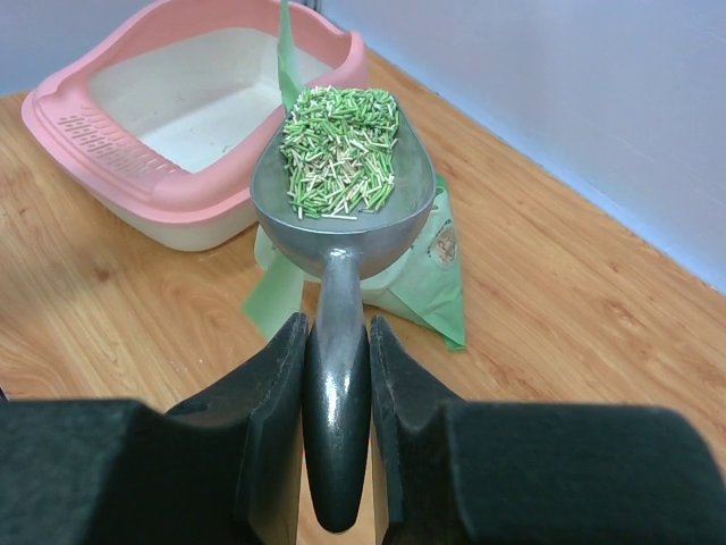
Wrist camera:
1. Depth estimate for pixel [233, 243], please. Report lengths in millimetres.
About 501 mm.
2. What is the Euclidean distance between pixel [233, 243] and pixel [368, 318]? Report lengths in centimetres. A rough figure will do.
About 18 cm.
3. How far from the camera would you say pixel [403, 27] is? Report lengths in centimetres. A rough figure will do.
About 78 cm.
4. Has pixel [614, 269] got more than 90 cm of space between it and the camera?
No.
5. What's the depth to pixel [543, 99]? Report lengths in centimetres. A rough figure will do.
About 66 cm.
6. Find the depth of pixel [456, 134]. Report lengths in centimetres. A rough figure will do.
About 71 cm.
